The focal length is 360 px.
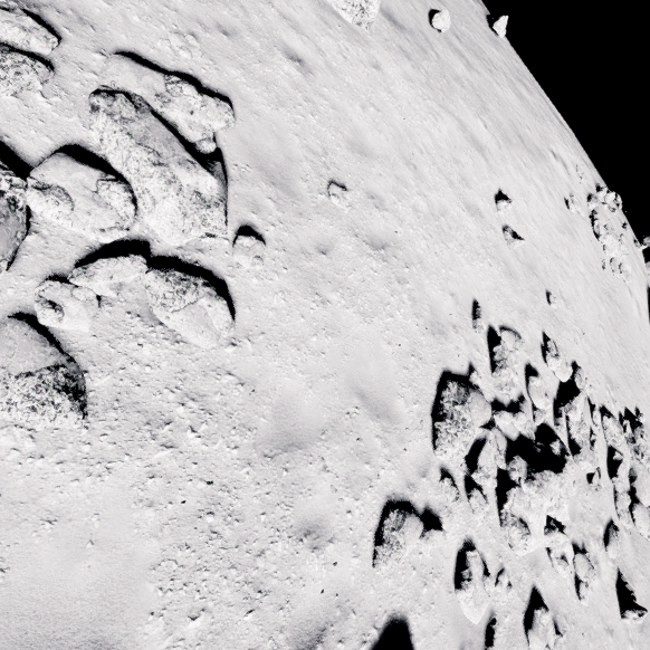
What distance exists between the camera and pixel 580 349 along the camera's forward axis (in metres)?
12.0

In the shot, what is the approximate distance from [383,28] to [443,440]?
36.1 feet

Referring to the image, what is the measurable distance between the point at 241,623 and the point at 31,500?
2.41m

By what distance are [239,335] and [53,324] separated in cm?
193

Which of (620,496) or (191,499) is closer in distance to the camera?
(191,499)

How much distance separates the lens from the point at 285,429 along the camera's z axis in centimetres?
475

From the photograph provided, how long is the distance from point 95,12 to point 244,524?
268 inches

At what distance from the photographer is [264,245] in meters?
5.23

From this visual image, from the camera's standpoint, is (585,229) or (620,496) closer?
(620,496)

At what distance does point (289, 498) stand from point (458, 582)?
3.55 metres

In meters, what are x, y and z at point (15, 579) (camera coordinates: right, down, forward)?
(-2.46, 2.02, 2.96)

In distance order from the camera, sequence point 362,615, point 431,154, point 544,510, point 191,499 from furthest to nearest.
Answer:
point 431,154 → point 544,510 → point 362,615 → point 191,499

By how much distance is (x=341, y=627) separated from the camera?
4.49m

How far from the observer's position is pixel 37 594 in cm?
301

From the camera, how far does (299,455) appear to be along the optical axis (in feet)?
15.6

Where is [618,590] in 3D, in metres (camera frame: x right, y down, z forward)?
(7.92, 7.15, 9.49)

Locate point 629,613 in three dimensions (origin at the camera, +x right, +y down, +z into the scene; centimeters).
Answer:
(788, 746, 911)

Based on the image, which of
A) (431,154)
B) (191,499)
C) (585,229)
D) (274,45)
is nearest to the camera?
(191,499)

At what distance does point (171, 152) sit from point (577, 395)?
1146cm

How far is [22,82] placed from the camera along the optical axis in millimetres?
3957

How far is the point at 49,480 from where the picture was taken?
3244 mm

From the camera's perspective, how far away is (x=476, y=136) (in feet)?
37.4

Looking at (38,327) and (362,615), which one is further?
(362,615)
